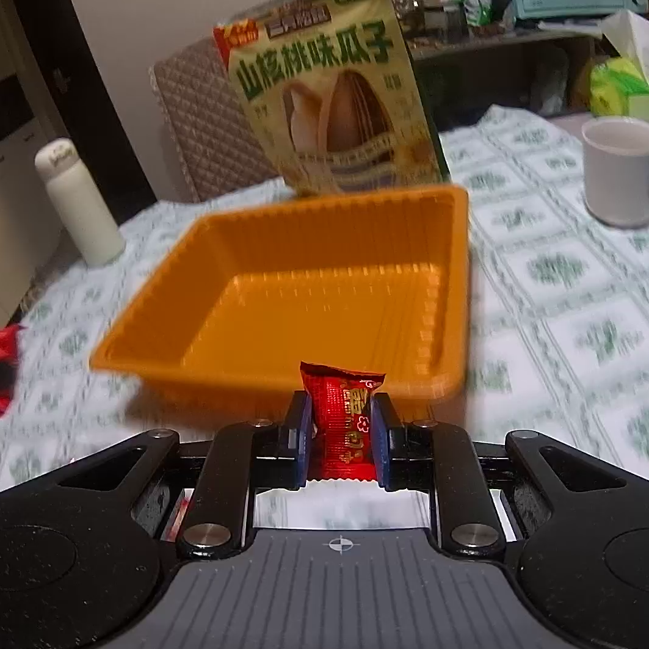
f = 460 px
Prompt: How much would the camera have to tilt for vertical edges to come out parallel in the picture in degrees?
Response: 41 degrees

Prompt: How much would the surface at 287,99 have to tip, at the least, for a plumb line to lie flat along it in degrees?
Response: 3 degrees

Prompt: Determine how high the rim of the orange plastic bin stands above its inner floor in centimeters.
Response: 6.6 cm

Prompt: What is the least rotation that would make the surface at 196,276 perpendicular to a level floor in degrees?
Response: 15 degrees

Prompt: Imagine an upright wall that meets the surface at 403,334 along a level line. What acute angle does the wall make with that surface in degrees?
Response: 89 degrees

